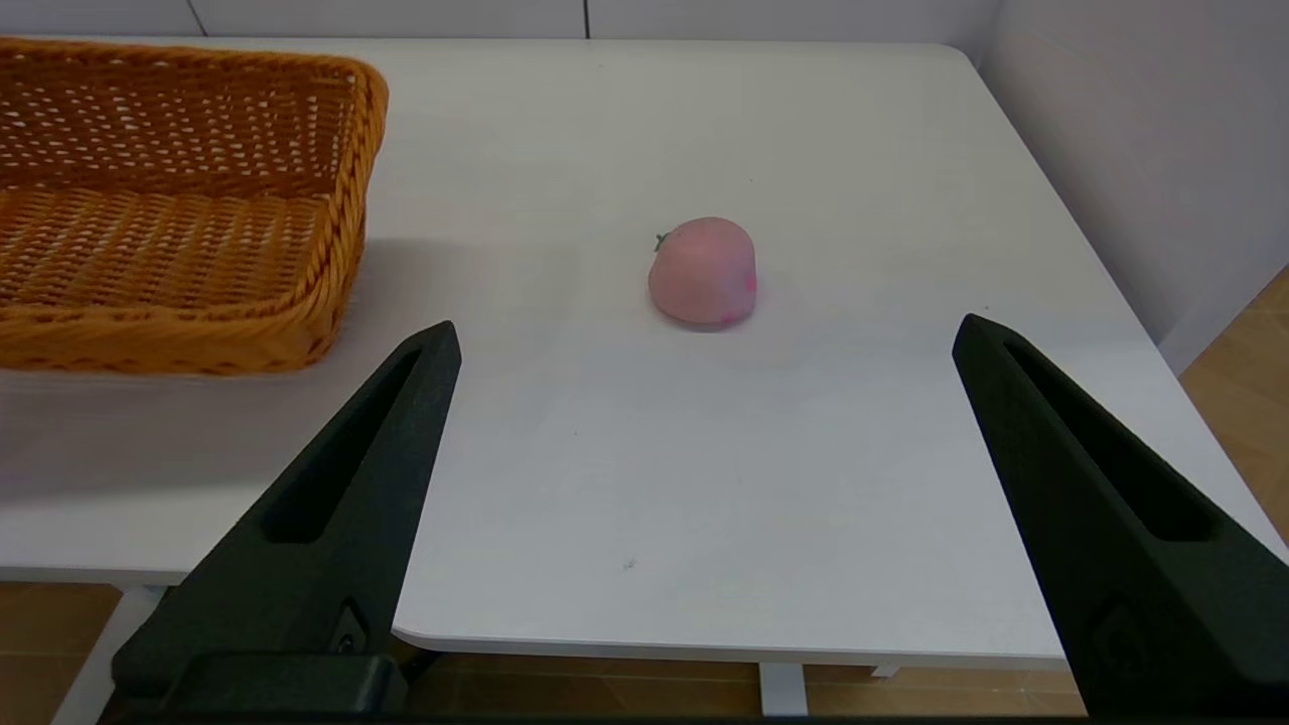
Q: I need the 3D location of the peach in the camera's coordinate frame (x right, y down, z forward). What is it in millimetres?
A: (29, -47, 343)
